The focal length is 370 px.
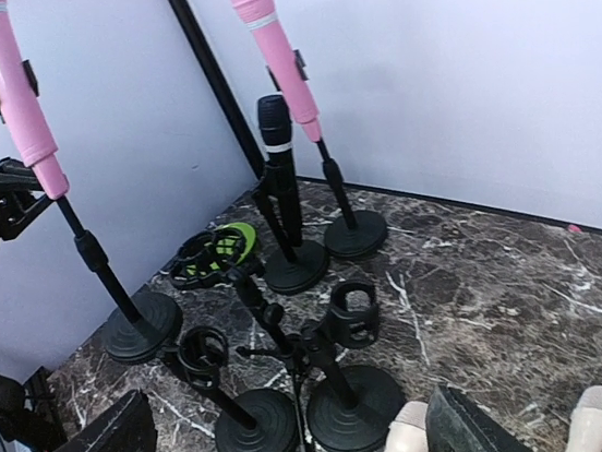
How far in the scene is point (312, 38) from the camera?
1.925ft

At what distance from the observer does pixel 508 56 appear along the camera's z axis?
39.7cm

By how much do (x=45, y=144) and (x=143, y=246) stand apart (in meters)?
0.564

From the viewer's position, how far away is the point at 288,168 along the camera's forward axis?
0.501 m

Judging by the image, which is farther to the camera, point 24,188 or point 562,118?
point 562,118

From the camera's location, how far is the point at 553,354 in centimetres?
33.9

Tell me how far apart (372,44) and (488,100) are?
19.4 cm

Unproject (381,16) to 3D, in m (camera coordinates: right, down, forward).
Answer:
(0.119, -0.304, 0.480)

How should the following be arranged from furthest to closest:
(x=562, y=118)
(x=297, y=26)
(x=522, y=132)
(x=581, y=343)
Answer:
1. (x=297, y=26)
2. (x=522, y=132)
3. (x=562, y=118)
4. (x=581, y=343)

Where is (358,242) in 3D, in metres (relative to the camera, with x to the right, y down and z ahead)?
(0.090, 0.027, 0.583)

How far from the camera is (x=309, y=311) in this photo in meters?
0.532

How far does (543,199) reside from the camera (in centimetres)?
49.0

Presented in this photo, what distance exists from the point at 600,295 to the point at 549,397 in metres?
0.156

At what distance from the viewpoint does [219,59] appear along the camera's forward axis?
0.789 m

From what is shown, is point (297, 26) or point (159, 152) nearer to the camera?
point (297, 26)

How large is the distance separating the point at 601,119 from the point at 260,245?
23.67 inches

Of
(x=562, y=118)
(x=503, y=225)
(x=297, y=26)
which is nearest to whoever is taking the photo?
(x=562, y=118)

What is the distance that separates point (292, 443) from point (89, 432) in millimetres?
361

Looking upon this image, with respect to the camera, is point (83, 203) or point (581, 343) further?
point (83, 203)

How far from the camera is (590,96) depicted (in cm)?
35.0

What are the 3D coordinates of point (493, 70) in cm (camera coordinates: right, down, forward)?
(25.8, -20.6, 42.5)

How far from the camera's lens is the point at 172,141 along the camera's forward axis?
791 mm

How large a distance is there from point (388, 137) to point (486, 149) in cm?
17.8
